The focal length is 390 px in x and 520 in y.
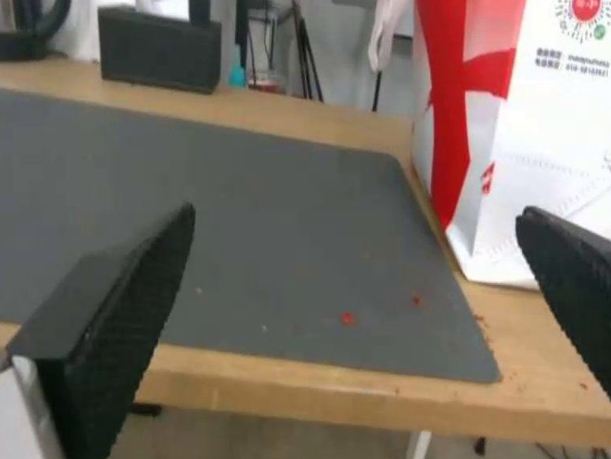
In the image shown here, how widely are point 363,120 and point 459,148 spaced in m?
0.440

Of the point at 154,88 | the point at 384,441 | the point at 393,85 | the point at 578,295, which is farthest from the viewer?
the point at 393,85

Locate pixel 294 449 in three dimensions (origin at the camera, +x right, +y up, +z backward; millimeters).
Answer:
(-30, -507, -1193)

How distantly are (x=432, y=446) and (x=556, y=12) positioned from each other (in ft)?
3.951

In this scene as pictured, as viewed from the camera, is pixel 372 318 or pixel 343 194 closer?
pixel 372 318

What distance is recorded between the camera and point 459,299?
0.321m

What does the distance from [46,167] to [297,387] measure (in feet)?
1.085

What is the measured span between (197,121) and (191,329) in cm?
39.6

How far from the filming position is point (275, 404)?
238mm

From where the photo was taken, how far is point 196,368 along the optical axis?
235 mm

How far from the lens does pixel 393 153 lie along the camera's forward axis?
24.65 inches

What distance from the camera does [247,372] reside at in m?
0.238

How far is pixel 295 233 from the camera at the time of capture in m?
0.375

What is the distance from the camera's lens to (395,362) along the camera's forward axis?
25.5 cm

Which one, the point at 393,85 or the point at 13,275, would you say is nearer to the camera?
the point at 13,275

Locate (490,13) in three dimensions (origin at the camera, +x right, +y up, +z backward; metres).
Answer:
(0.153, 0.133, -0.306)

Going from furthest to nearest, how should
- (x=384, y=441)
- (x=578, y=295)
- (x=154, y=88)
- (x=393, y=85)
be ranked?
(x=393, y=85) → (x=384, y=441) → (x=154, y=88) → (x=578, y=295)

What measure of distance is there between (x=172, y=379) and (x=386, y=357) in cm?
13.5

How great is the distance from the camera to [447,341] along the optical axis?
27.7 centimetres

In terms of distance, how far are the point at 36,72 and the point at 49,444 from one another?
0.786 metres

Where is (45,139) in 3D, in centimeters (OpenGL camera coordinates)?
(-30.1, 7.9, -45.8)

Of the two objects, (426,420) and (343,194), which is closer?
(426,420)

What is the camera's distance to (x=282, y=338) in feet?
0.861
